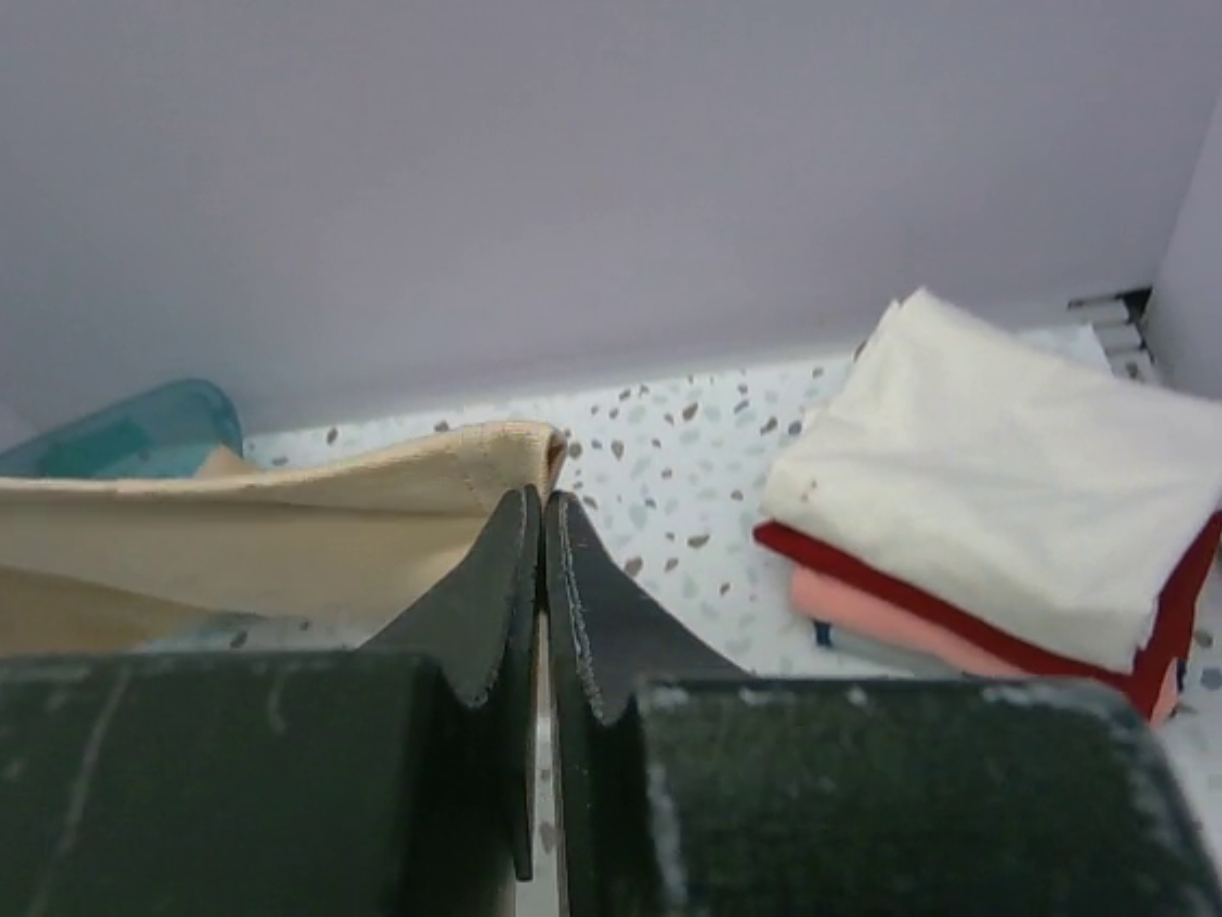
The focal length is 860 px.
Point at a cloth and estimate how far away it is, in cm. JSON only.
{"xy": [1036, 488], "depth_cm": 52.5}
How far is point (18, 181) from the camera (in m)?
0.727
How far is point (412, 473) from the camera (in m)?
0.165
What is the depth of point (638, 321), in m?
0.806
